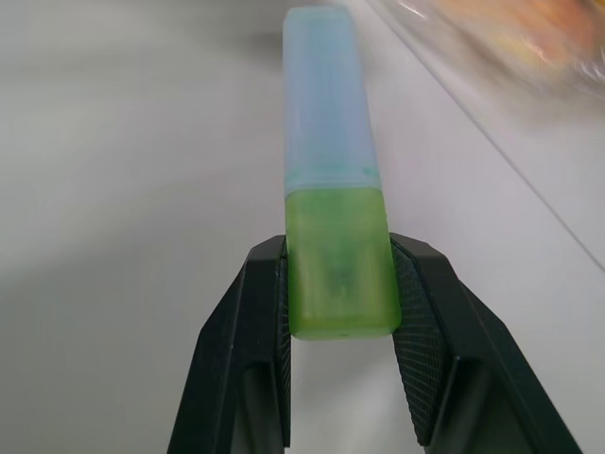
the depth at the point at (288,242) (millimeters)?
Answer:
87mm
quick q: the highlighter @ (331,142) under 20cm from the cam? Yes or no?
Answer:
yes
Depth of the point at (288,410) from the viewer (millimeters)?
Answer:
69mm
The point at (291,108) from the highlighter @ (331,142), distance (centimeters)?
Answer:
1.7cm
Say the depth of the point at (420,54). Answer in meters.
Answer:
0.260m
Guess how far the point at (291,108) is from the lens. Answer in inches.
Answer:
4.1in
